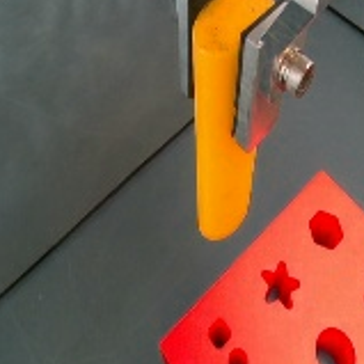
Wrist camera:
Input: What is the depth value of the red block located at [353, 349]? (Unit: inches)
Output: about 12 inches
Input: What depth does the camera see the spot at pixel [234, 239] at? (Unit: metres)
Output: about 0.43 metres
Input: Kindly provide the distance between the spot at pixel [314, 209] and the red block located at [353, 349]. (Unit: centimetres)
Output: about 11 centimetres
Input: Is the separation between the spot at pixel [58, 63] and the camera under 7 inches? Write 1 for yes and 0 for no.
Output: 0
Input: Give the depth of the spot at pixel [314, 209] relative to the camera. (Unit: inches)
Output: about 15 inches
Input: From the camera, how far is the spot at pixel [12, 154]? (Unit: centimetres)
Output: about 41 centimetres
